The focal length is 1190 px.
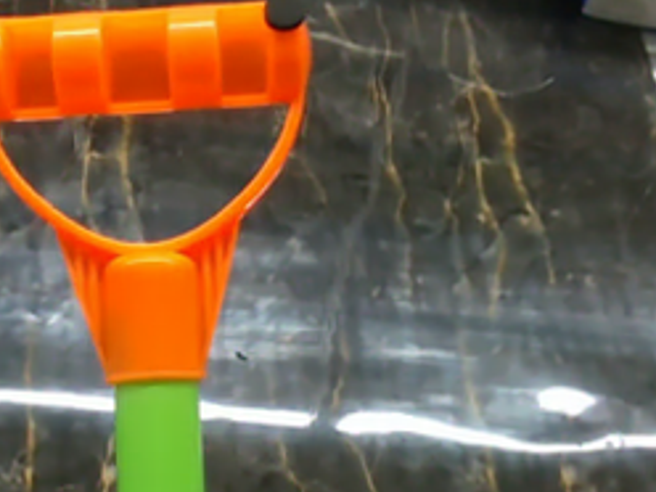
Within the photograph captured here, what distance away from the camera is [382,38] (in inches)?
19.59

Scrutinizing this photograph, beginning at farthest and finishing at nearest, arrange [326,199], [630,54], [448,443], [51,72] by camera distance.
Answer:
[630,54]
[326,199]
[448,443]
[51,72]

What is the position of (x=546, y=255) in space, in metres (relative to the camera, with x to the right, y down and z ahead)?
(0.078, 0.004, 0.444)

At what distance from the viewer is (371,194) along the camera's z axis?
1.471 feet

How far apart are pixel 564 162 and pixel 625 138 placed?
0.029 metres

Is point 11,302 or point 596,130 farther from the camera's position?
point 596,130

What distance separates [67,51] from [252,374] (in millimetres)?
232

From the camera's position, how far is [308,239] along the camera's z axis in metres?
0.431

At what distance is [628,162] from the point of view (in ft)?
1.565

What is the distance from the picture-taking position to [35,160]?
0.433m

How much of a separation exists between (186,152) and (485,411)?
145 mm

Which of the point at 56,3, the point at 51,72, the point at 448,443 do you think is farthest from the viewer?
the point at 56,3

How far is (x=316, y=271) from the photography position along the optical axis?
0.423m

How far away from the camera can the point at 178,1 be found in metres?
0.492

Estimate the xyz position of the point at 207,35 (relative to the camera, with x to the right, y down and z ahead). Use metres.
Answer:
(-0.018, -0.030, 0.175)

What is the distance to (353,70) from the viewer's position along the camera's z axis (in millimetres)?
484

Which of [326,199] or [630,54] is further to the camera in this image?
[630,54]

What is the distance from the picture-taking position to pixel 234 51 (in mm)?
175

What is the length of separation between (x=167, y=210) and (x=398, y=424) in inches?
4.47

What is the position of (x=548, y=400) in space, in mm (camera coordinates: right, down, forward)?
(73, 52, 407)

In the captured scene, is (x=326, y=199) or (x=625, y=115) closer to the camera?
(x=326, y=199)

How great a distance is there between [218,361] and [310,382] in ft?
0.104
